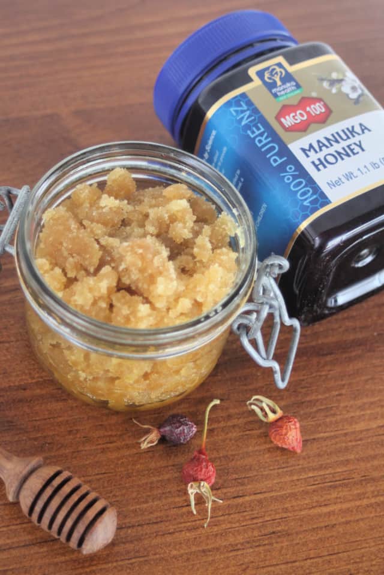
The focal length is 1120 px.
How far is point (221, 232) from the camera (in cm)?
42.6
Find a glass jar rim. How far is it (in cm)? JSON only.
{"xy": [110, 331], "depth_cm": 39.3}
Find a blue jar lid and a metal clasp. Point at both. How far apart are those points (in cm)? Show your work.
Blue jar lid: pixel (212, 59), depth ~ 46.9 cm
Metal clasp: pixel (258, 316), depth ~ 43.3 cm
Gap across the image ~ 10.8 cm
Depth gap = 46.9 - 43.3 = 3.6 cm
Straight-line distance = sqrt(gap across the image**2 + depth gap**2) = sqrt(10.8**2 + 3.6**2) = 11.4 cm
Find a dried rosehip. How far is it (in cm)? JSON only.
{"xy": [201, 471], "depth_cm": 43.9}
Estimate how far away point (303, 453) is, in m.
0.458
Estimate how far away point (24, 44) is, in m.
0.553
